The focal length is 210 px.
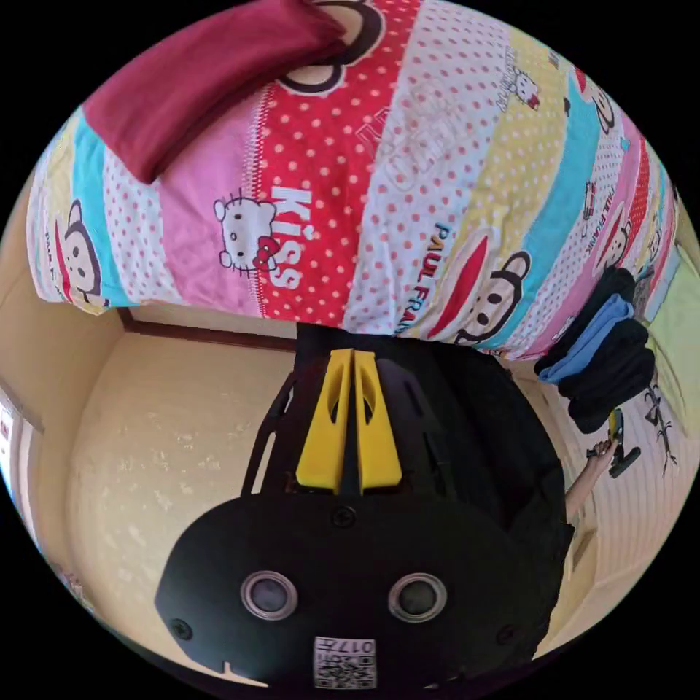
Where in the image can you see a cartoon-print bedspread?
(408, 168)

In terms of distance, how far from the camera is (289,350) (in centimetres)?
119.1

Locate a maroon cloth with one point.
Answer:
[197,80]

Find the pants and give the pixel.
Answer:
[612,368]

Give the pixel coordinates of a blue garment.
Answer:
(590, 335)

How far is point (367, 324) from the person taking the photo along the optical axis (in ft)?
1.18
